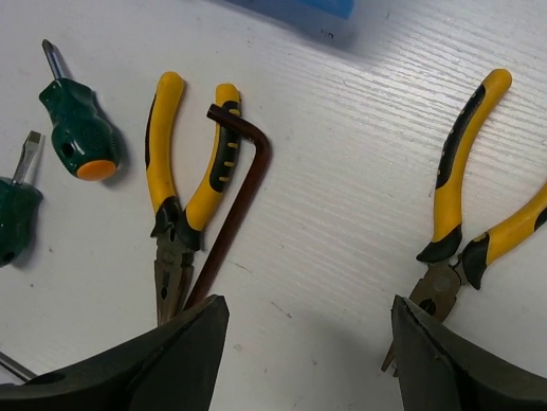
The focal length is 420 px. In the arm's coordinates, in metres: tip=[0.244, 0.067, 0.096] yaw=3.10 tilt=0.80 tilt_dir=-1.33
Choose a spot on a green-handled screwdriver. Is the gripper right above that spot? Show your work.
Green-handled screwdriver: pixel (83, 137)
Spot straight below the gripper: (357, 272)
Offset right in the image ≈ -0.154 m
Offset up in the image ≈ 0.075 m
Image right, in the arm's axes = (cos(yaw), sin(yaw)) = (cos(3.10), sin(3.10)) = (-0.999, 0.042)
Image up, in the arm's axes = (-sin(yaw), cos(yaw)) = (-0.042, -0.999)
Move = offset right × image right + offset up × image up = -0.154 × (-0.999, 0.042) + 0.075 × (-0.042, -0.999) = (0.151, -0.081) m
Goal = tip + move = (0.244, 0.067) + (0.151, -0.081) = (0.395, -0.014) m
Length of the move = √(0.151² + (-0.081)²) = 0.171 m
Lined up (within 0.02 m)? 0.171 ≥ 0.02, so no
